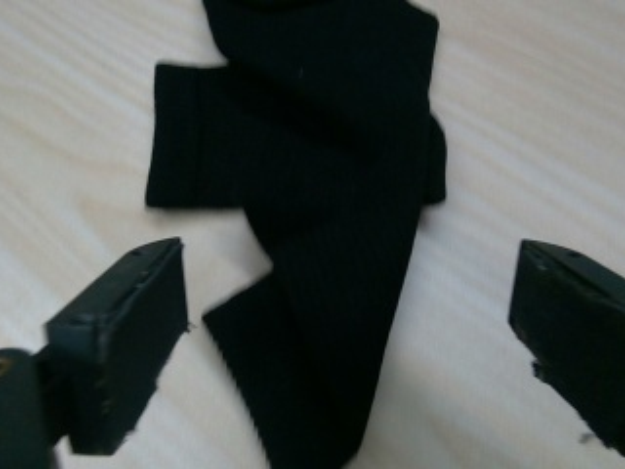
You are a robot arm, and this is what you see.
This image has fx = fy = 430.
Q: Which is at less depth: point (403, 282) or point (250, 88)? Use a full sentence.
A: Of point (403, 282) and point (250, 88), the lower depth value goes to point (403, 282).
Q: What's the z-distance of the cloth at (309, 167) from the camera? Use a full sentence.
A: Looking through the camera, the cloth at (309, 167) is about 0.181 m away.
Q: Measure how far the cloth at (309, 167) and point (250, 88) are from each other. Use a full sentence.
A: Measured point to point, the cloth at (309, 167) and point (250, 88) are 0.049 m apart.
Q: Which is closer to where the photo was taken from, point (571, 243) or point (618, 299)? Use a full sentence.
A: Weighing point (571, 243) against point (618, 299) for camera distance, the nearer is point (618, 299).
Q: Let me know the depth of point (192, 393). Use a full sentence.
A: The range from the camera to point (192, 393) is 0.150 m.
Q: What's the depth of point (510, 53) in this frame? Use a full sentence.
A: The camera's distance to point (510, 53) comes out to 0.206 m.
